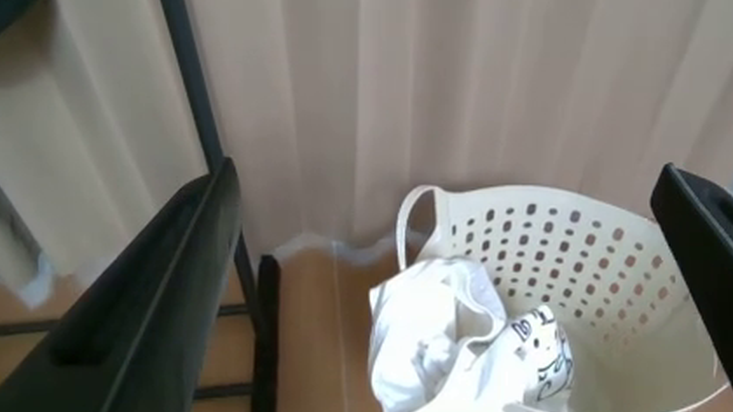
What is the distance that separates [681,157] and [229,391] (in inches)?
37.81

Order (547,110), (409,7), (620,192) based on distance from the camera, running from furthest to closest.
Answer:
1. (620,192)
2. (547,110)
3. (409,7)

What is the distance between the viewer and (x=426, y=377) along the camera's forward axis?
65.5cm

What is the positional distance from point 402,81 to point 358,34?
134 millimetres

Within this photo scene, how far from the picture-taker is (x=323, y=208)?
114.3cm

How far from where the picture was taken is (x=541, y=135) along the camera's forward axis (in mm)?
1036

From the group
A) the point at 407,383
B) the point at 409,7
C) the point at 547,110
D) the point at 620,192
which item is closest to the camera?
the point at 407,383

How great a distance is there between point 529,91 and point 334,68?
0.337 metres

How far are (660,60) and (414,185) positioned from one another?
0.487 metres

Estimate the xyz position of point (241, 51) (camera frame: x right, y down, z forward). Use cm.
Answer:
(-18.1, -22.7, 85.4)

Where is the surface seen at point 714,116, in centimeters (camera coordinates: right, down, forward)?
(65.4, -16.9, 101.8)

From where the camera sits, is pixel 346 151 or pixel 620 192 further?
pixel 620 192

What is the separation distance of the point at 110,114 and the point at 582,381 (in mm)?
880

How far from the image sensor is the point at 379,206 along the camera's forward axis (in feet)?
3.683

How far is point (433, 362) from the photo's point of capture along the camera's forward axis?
663 mm

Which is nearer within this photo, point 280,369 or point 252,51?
point 252,51

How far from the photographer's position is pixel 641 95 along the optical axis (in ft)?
3.199

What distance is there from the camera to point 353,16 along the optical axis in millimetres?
811

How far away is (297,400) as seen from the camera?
974mm

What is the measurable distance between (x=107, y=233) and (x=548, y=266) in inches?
32.97

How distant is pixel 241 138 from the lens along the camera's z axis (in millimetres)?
946

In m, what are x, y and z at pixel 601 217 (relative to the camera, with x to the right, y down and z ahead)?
(0.370, 0.019, 0.867)

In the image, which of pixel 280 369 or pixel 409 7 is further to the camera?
pixel 280 369
